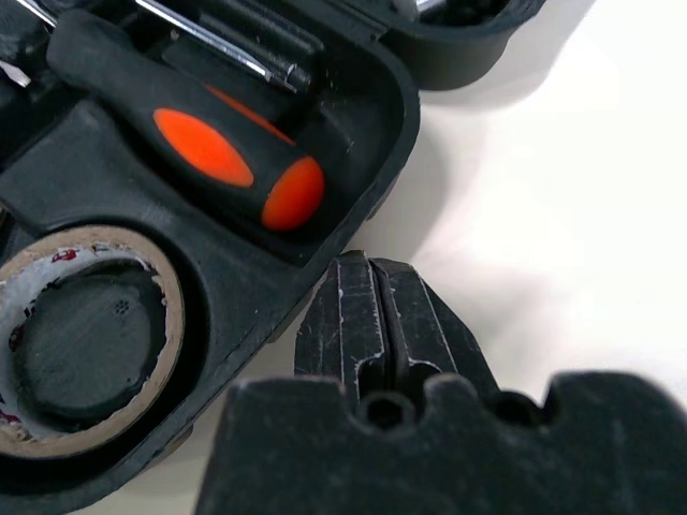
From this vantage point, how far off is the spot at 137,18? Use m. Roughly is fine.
0.14
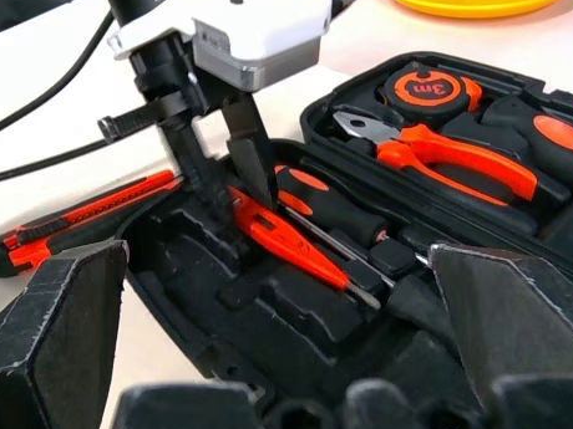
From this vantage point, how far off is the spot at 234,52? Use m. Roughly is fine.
0.17
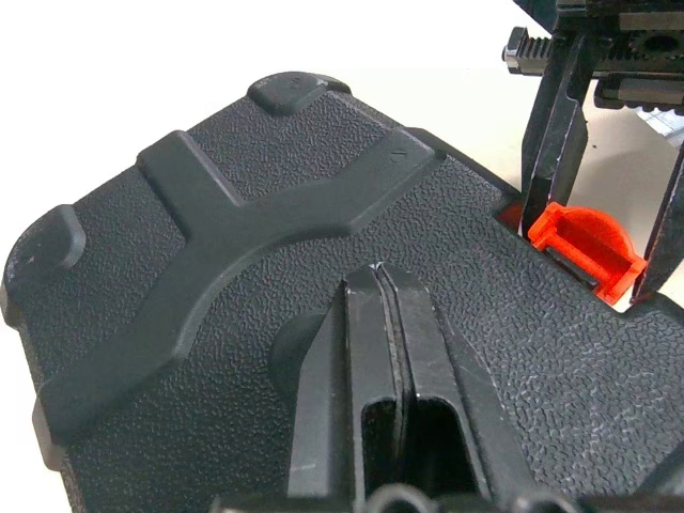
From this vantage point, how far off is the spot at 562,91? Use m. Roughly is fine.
0.12
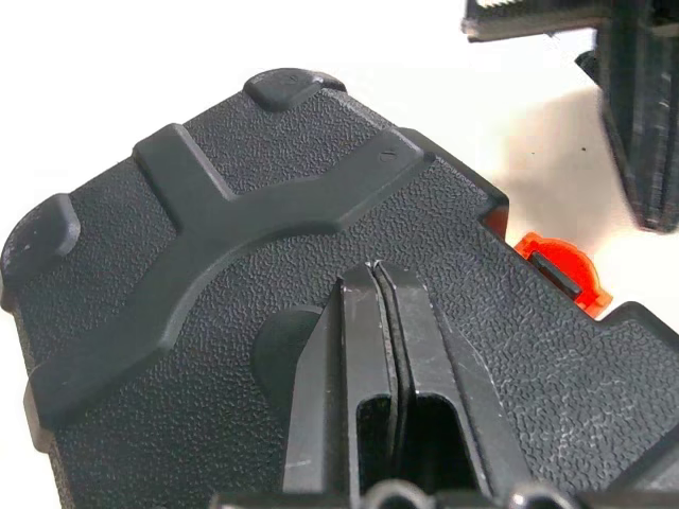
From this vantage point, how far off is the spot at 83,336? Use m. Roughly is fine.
0.12
